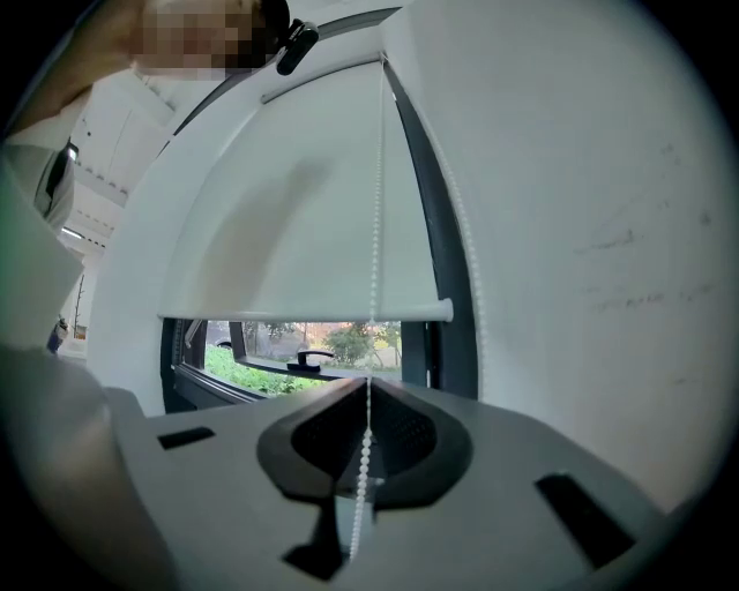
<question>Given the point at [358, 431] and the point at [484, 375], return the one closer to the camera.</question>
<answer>point at [358, 431]</answer>
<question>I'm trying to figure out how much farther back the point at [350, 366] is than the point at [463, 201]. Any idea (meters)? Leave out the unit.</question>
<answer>0.295</answer>
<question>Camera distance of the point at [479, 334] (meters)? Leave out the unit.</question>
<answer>0.156</answer>
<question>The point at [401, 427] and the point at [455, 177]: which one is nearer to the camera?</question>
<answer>point at [401, 427]</answer>
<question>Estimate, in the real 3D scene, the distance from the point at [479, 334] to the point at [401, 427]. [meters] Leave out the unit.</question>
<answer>0.130</answer>
